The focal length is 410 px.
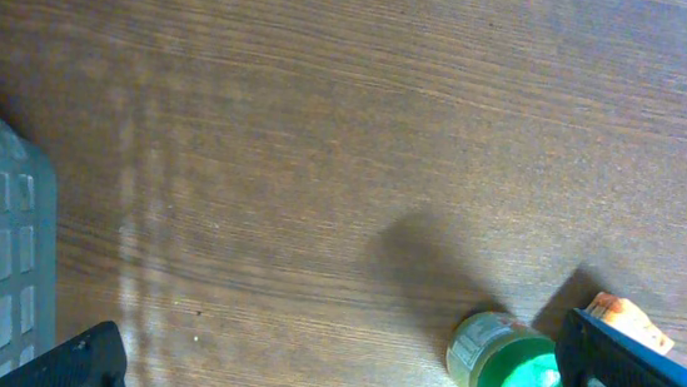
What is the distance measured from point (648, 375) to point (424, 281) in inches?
9.56

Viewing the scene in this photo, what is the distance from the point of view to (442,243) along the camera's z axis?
1.005 ft

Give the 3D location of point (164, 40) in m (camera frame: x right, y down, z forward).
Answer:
(-0.131, -0.111, 0.293)

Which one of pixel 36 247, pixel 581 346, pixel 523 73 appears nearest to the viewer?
pixel 581 346

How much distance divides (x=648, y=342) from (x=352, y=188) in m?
0.238

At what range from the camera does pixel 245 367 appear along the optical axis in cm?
29.4

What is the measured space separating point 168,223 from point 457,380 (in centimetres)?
23.2

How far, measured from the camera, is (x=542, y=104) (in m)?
0.314

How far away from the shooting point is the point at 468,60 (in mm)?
310

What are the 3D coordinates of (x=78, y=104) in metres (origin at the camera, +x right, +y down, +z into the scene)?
(-0.192, -0.064, 0.287)

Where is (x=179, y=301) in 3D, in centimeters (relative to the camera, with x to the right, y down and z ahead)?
(-11.9, 7.8, 29.0)

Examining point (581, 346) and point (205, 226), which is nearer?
point (581, 346)

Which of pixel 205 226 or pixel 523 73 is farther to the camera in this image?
pixel 523 73

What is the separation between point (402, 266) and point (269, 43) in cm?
19.2

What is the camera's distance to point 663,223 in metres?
0.320

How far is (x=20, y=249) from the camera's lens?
0.760 feet

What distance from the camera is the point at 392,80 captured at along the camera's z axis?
0.305 metres

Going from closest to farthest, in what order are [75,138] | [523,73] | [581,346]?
[581,346] → [75,138] → [523,73]

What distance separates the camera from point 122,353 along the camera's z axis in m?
0.092

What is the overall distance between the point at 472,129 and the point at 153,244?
251mm

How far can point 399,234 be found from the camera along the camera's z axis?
30.4cm

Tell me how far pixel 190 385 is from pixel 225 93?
215mm
